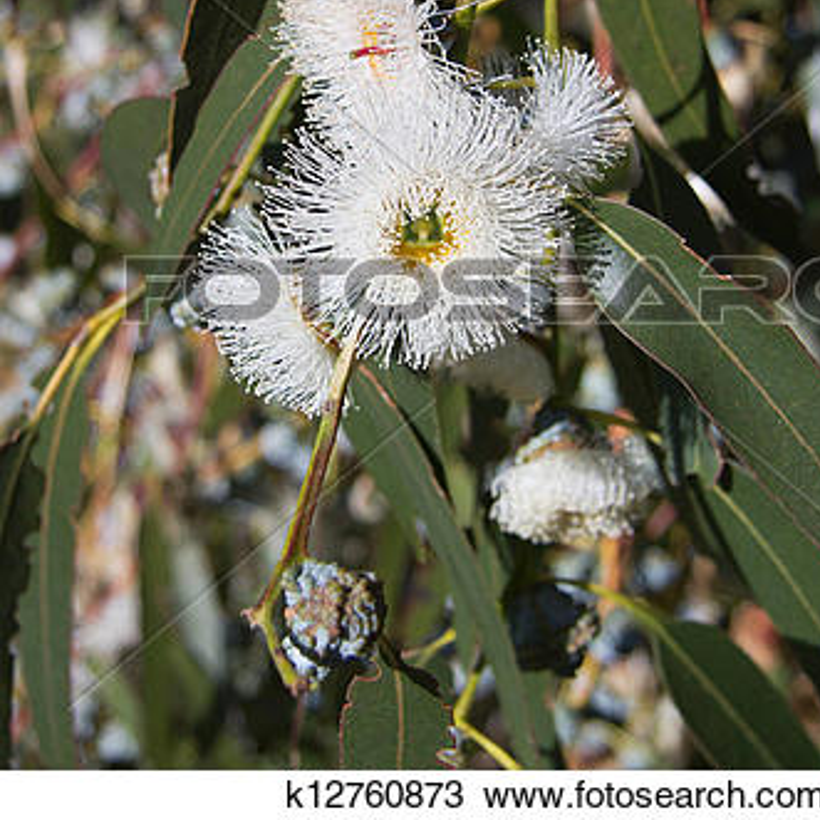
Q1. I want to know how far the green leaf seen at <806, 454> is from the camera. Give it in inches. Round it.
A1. Approx. 12 inches.

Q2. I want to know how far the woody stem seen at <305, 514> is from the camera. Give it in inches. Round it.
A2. Approx. 10 inches.

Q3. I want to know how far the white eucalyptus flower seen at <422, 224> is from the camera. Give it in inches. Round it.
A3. Approx. 11 inches.

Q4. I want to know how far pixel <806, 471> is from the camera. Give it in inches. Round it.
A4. Approx. 12 inches.

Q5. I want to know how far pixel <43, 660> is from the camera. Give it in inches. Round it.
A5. Approx. 15 inches.

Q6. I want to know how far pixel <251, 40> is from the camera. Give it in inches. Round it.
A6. Approx. 13 inches.

